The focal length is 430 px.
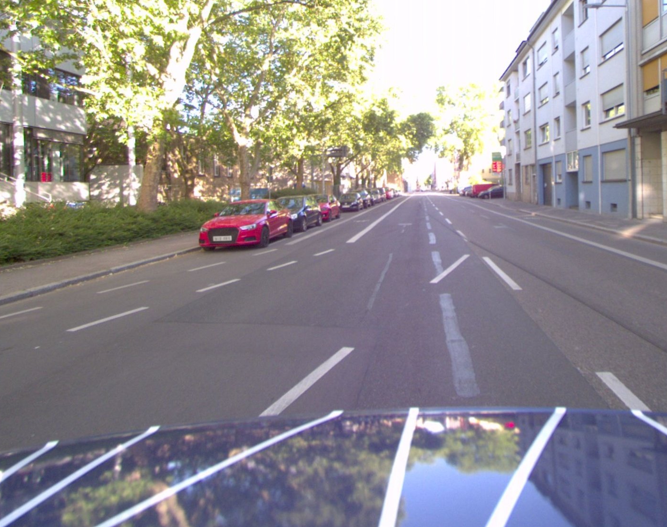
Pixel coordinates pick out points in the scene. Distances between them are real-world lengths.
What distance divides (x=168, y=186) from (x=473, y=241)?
37.8 meters

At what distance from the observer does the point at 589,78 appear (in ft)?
61.0

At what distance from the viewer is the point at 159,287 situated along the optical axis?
9161 millimetres

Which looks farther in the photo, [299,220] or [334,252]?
[299,220]

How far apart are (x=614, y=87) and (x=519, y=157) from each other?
63.9 ft

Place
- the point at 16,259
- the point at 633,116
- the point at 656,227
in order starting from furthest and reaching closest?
1. the point at 633,116
2. the point at 656,227
3. the point at 16,259

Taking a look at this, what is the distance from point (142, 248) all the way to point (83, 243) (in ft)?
6.18

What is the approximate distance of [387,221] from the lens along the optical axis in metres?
21.5

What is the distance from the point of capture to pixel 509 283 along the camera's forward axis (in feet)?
23.5

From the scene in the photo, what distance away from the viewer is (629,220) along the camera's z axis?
15335 millimetres

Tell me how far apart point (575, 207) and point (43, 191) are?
101 feet

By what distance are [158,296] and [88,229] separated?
6582 millimetres

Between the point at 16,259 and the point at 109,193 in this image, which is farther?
the point at 109,193

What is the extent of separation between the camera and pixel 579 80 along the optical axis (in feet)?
65.5

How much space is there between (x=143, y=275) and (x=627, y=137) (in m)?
17.6

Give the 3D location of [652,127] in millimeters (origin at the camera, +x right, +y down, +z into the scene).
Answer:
(11730, -4863, 13468)

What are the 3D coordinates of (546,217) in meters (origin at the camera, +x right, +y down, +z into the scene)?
(10.94, -2.26, 20.48)

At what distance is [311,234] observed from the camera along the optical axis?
17777 mm

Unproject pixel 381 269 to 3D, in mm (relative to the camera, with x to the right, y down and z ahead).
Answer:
(1081, 105, 9056)

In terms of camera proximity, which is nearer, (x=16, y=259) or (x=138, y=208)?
(x=16, y=259)

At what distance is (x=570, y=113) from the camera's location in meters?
22.6

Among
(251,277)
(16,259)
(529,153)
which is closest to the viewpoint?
(251,277)

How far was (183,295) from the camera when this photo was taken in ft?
27.0
